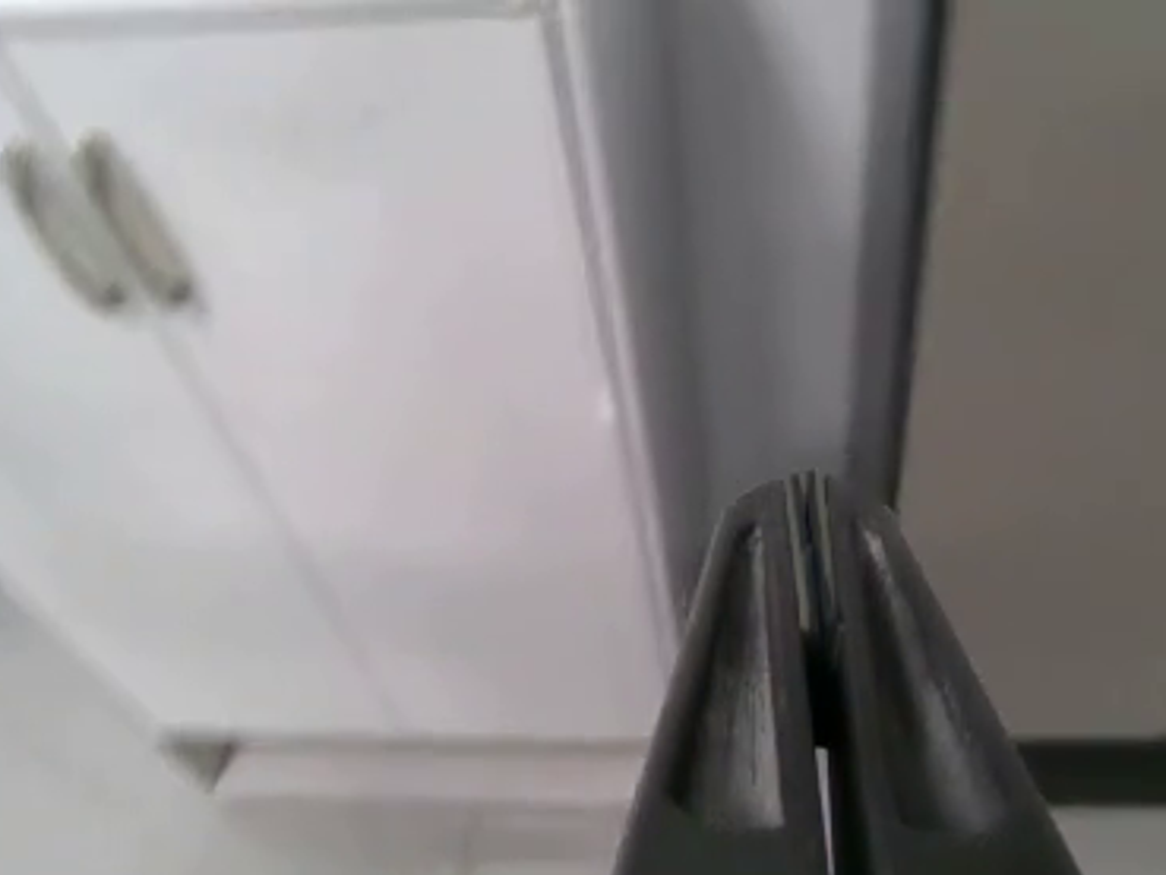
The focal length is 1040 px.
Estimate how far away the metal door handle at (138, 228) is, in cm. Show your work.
Real size ≈ 11.6 cm
Endpoints: (83, 139), (185, 303)
Size in the image = √((185 - 83)² + (303 - 139)²) = 193 px
Depth = focal length · real size / size in the image = 1040 · 11.6 / 193 = 62.5 cm
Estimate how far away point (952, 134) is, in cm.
57.3
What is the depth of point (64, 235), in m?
0.641
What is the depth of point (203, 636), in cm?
108.9
